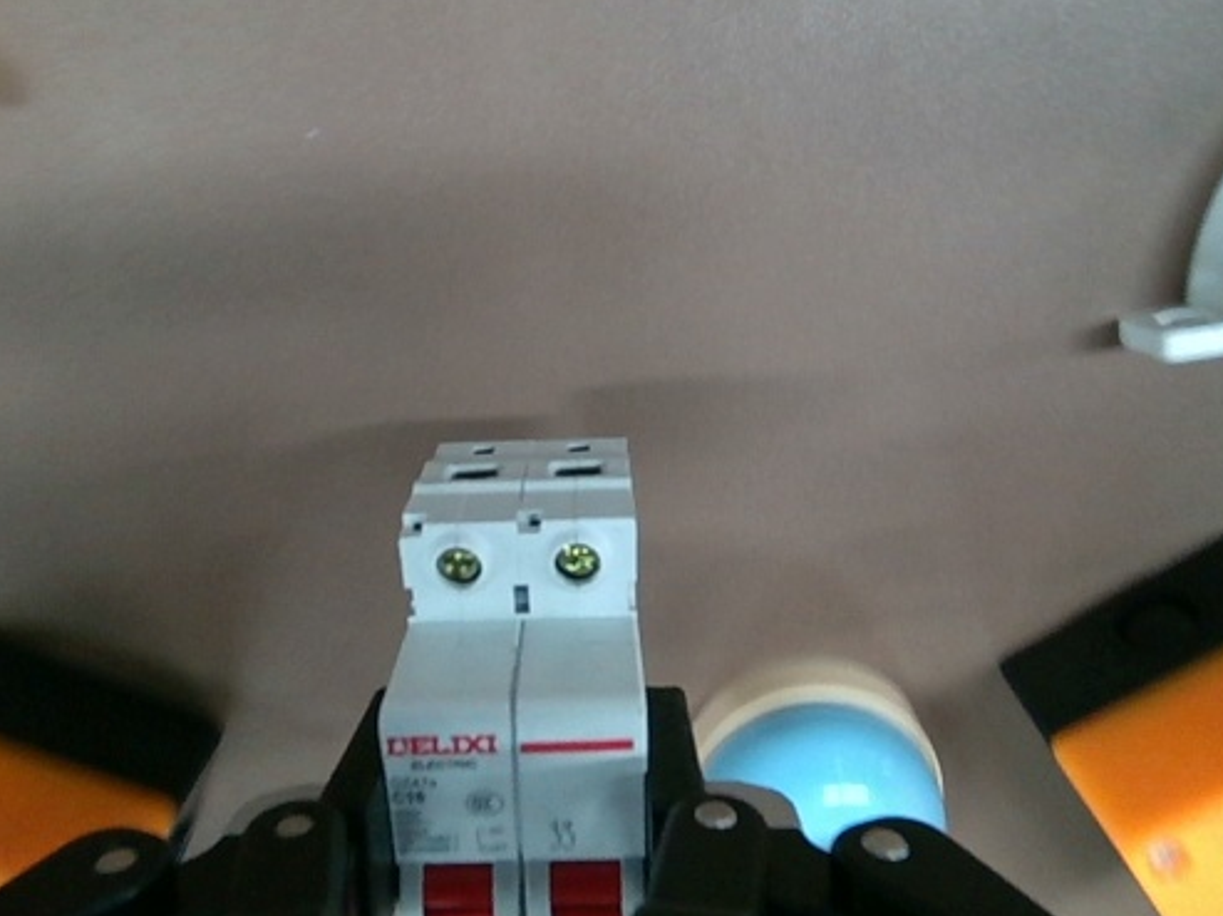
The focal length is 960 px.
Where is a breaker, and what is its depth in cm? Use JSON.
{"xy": [517, 693], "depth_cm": 13.3}
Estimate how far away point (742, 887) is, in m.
0.10
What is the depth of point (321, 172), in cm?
20.3
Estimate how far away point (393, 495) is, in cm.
22.4
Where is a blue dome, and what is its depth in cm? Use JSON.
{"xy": [842, 763], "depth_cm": 21.1}
